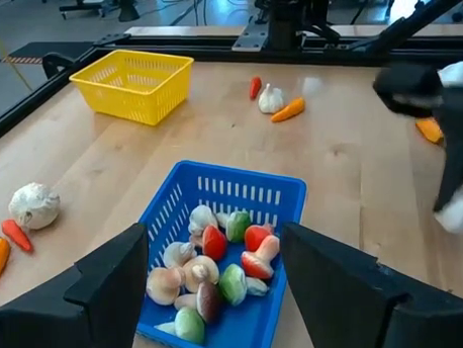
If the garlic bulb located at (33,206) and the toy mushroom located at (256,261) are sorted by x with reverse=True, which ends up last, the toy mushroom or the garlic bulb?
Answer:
The garlic bulb.
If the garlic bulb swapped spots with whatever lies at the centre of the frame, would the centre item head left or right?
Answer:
Left.
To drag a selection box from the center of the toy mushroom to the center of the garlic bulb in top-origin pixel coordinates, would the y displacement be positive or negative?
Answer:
Negative.
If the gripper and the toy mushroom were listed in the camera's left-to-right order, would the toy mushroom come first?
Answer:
No.
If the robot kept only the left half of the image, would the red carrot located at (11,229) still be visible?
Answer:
Yes.
